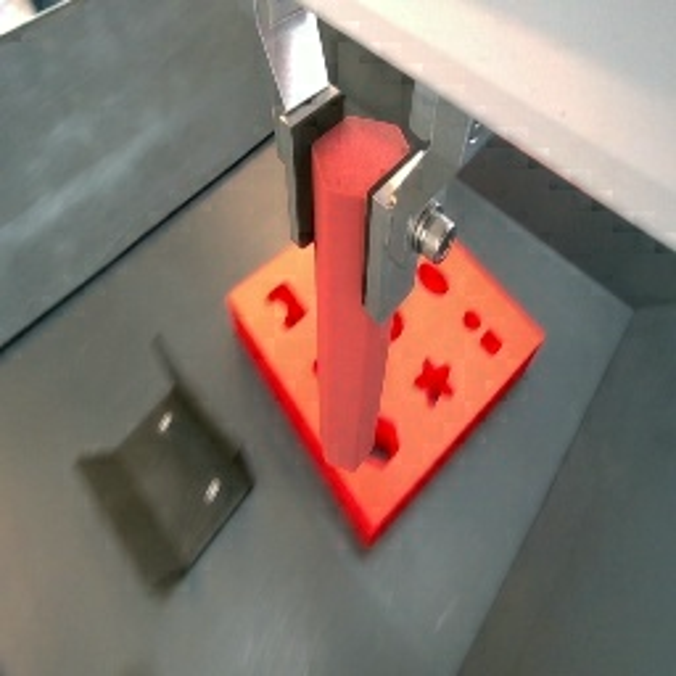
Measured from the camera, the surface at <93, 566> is 0.362 meters away.
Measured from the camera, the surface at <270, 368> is 0.399 meters away.
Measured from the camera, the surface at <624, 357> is 0.437 meters away.
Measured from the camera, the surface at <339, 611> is 0.348 meters away.
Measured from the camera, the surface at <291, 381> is 0.383 meters away.
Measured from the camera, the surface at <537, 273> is 0.502 meters away.
